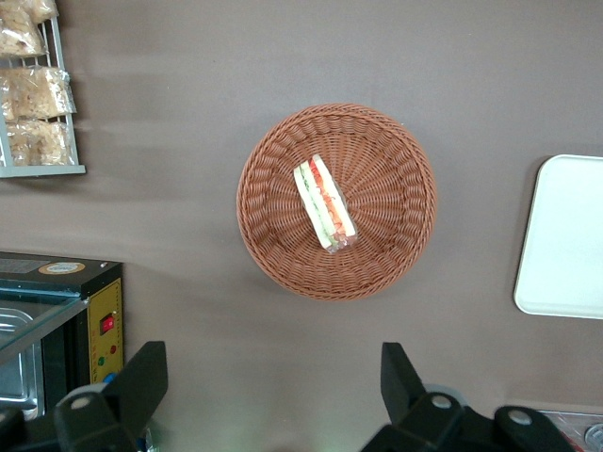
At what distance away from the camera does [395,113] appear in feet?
1.850

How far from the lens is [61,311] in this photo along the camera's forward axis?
0.473m

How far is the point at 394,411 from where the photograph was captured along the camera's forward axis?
0.125 meters

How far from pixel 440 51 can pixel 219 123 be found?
354mm

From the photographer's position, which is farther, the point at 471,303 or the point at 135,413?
the point at 471,303

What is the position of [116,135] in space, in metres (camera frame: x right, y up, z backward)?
(-0.299, 0.153, -0.580)

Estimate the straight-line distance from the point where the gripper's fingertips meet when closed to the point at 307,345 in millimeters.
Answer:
504

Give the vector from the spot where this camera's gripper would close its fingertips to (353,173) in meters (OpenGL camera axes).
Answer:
(0.089, 0.140, -0.398)

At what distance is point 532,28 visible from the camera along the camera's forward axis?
536 mm

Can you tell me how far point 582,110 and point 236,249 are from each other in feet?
1.912

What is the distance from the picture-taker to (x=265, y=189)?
576mm

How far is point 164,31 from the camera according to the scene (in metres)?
0.548

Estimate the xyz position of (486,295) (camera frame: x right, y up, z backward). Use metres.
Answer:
(0.311, -0.109, -0.619)

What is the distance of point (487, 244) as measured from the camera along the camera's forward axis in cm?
60.1

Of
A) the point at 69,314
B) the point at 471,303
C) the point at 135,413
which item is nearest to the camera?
the point at 135,413

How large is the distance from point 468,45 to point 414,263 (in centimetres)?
33.5

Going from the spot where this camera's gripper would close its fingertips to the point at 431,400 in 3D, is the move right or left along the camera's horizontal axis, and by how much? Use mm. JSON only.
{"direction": "right", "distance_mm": 49}

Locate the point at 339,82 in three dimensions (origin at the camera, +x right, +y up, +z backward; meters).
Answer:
(0.054, 0.227, -0.557)

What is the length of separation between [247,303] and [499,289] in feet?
1.414

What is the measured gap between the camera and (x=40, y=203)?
60.5 centimetres

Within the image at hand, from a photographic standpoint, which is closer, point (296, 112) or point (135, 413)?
point (135, 413)

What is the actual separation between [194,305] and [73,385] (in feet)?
0.667

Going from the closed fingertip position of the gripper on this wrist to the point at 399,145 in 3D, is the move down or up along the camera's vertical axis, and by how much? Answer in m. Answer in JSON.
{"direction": "up", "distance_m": 0.176}

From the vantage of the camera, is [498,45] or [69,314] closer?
[69,314]

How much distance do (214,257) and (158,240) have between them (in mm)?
97

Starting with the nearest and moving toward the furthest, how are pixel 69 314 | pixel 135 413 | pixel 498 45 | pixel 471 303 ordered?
pixel 135 413 < pixel 69 314 < pixel 498 45 < pixel 471 303

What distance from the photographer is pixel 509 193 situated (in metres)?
0.584
